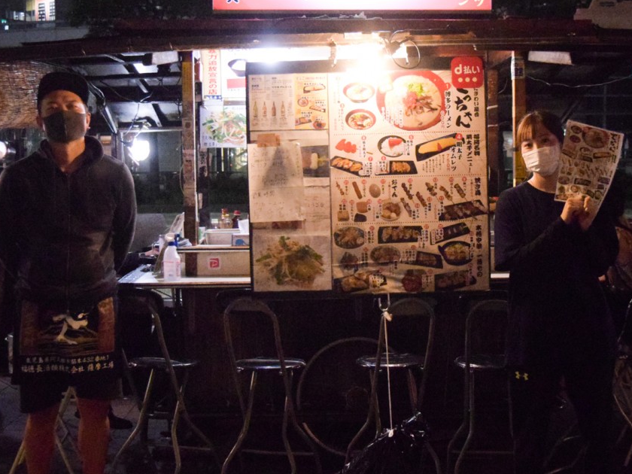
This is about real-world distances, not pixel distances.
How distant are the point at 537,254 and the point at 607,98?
134 ft

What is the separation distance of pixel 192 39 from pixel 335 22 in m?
0.99

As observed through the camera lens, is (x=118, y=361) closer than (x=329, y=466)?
Yes

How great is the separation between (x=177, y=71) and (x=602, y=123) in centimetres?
3799

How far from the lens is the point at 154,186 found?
3226 cm

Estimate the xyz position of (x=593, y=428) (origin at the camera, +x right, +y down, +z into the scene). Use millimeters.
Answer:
(1436, 992, 4219)

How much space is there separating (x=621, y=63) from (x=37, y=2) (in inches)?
1638

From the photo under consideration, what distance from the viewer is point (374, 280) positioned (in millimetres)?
5516

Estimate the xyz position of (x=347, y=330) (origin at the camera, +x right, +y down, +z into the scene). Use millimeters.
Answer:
(238, 686, 6075)

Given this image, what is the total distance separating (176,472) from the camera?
5039 millimetres

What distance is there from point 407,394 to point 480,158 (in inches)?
72.0

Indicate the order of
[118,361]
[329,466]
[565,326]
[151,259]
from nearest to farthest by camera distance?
[565,326] → [118,361] → [329,466] → [151,259]

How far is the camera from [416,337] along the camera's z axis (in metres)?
6.06

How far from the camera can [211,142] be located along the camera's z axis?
775cm

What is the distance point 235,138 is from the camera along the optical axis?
7745 millimetres

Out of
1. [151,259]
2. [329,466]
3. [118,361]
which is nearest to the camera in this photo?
[118,361]

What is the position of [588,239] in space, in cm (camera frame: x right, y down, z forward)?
(141, 1, 417)

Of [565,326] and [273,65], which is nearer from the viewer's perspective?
[565,326]

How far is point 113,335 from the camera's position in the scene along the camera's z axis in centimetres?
482

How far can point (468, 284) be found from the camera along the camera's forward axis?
5516 millimetres

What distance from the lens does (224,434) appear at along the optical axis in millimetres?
6293

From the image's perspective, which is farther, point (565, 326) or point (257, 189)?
point (257, 189)

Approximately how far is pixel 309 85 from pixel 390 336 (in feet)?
6.32
